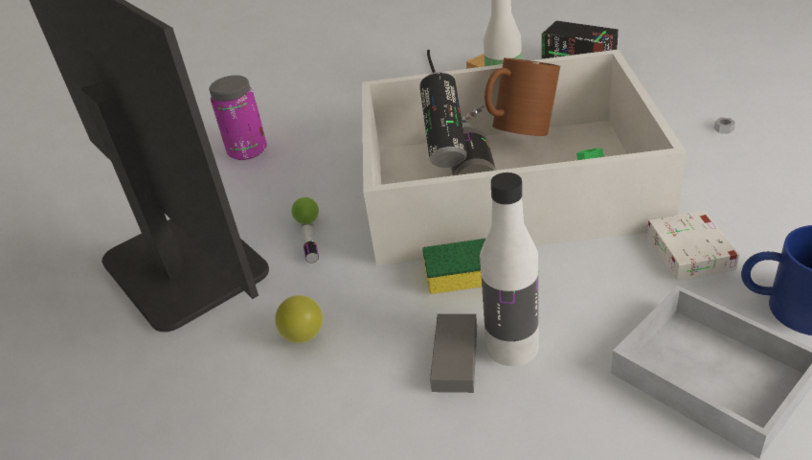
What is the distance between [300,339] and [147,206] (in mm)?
261

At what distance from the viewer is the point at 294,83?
1.449 meters

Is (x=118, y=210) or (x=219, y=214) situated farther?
(x=118, y=210)

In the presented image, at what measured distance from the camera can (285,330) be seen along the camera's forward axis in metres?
0.863

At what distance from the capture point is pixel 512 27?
1155 mm

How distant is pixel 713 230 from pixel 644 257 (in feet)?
0.295

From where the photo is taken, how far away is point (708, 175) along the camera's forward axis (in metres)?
1.065

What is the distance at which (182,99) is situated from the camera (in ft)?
2.185

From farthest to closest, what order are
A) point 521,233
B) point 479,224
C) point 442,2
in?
point 442,2 > point 479,224 > point 521,233

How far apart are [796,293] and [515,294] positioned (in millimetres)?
310

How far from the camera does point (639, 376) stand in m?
0.774

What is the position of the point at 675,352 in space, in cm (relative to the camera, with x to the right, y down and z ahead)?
(29.6, 13.4, 81.5)

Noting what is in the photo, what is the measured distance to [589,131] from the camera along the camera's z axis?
118.7cm

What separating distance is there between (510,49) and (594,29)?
237 millimetres

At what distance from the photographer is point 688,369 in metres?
0.795

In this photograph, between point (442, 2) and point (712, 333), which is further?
point (442, 2)

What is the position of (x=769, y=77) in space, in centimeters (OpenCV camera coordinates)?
(62.0, -26.0, 126.4)
